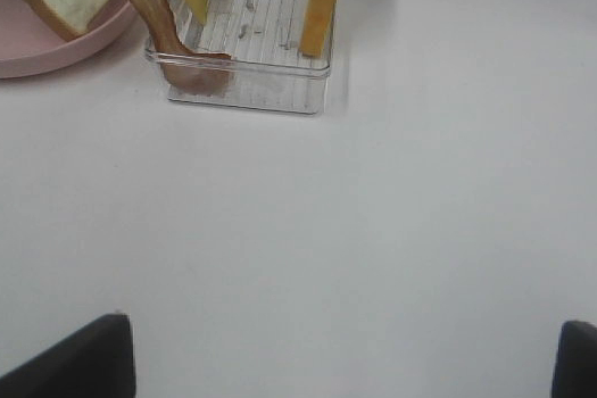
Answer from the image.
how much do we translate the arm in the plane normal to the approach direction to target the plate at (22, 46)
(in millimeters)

left 246 mm, up 32 mm

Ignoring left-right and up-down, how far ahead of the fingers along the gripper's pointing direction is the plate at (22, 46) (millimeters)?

365 mm

